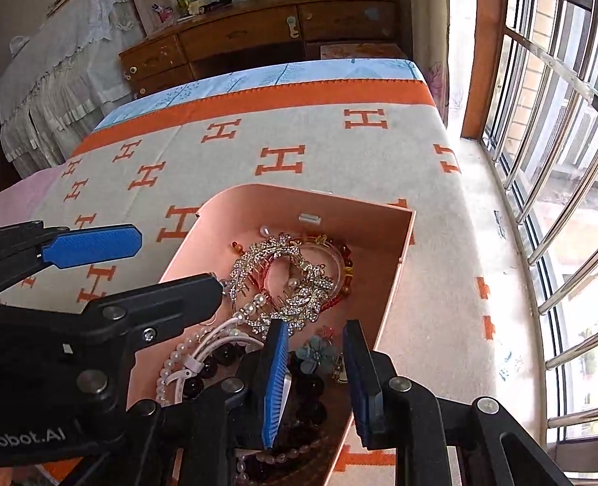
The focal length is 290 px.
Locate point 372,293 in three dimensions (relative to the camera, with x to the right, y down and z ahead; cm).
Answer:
(4.5, 3.1, 17.5)

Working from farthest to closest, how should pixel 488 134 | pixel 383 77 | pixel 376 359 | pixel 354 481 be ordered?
pixel 488 134, pixel 383 77, pixel 354 481, pixel 376 359

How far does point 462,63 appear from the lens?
479 mm

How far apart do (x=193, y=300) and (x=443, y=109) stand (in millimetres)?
693

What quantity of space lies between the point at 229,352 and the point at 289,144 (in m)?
0.217

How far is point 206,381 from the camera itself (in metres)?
0.160

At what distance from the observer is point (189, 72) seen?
105.5 cm

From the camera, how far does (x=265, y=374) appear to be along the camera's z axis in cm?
8.1

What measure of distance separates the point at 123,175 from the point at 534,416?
800mm

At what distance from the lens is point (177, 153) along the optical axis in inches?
13.27

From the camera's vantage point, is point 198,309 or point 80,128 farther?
point 80,128

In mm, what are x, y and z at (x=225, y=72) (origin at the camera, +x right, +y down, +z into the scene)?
(-322, -738, 1080)

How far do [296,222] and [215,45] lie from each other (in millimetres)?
1135

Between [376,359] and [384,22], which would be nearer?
[376,359]

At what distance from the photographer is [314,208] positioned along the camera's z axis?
18.7 cm

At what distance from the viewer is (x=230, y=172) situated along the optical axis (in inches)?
11.29

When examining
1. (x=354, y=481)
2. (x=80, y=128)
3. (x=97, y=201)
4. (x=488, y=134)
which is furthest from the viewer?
(x=80, y=128)

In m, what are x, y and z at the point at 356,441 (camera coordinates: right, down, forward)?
(0.031, 0.110, 0.132)

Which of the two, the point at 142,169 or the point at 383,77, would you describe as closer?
the point at 142,169

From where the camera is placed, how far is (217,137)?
336 mm

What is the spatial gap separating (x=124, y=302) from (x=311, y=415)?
0.109 meters

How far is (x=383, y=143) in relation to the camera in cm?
27.2

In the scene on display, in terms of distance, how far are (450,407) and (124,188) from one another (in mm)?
387
